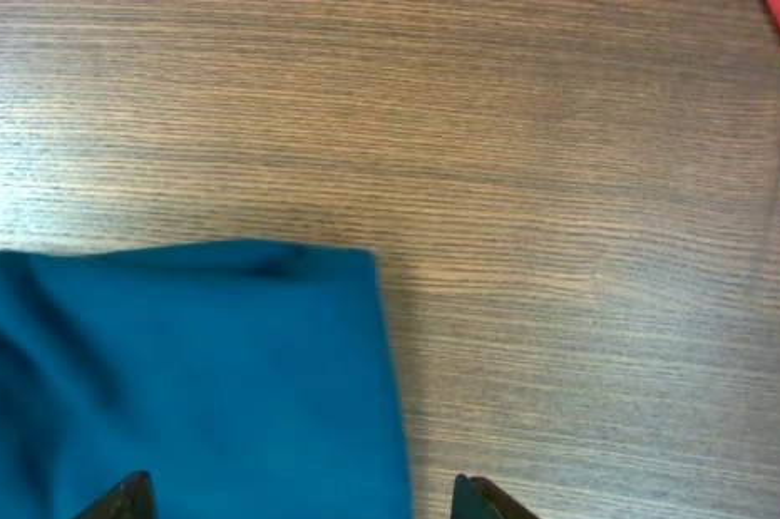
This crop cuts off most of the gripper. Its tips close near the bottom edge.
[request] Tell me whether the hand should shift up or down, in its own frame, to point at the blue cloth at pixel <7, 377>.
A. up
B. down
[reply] B. down
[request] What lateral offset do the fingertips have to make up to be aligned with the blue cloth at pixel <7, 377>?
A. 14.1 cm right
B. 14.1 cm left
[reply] B. 14.1 cm left
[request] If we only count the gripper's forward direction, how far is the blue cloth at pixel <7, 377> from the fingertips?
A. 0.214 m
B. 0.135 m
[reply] B. 0.135 m
